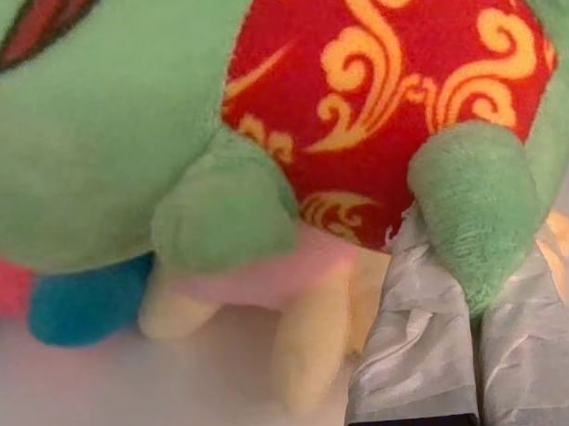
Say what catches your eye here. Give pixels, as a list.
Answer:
- green plush toy (84,84)

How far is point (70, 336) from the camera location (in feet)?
0.802

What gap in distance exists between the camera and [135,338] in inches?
11.23

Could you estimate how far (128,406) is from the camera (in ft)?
0.854

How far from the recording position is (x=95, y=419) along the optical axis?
0.256 meters

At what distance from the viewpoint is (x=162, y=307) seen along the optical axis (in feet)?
0.827

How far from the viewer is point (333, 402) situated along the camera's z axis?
0.867 feet

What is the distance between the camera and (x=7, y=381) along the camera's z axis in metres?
0.266
